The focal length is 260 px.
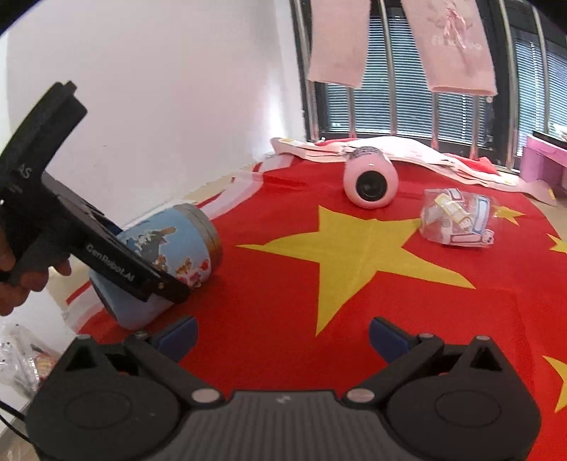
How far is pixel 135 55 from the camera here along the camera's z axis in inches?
12.78

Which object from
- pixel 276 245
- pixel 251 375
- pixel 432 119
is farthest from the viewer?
pixel 432 119

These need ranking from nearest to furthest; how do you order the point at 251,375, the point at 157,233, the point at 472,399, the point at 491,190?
1. the point at 472,399
2. the point at 251,375
3. the point at 157,233
4. the point at 491,190

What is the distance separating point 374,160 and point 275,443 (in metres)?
0.351

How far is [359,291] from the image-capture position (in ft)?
0.704

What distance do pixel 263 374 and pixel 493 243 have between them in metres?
0.298

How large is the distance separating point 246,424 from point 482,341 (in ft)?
0.274

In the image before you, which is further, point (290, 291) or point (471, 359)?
point (290, 291)

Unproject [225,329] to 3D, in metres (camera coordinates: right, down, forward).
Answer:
(-0.046, 0.056, 0.196)

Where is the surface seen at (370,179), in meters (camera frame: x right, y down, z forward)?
(0.115, -0.103, 0.329)

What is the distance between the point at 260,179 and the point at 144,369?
1.516ft

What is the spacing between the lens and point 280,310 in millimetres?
207

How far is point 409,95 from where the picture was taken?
0.604 m

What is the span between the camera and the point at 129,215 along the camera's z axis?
0.420 m

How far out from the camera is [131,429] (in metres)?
0.038

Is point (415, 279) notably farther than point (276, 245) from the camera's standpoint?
No

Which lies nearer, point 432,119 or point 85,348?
point 85,348

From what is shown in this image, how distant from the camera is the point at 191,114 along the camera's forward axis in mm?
498

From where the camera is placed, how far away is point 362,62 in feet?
1.706

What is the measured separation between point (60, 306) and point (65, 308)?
0.061ft

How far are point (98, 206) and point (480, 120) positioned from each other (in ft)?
3.206

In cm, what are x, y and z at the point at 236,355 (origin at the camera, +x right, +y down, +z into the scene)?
(-3.3, 6.9, 17.4)

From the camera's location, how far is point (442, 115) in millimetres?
592
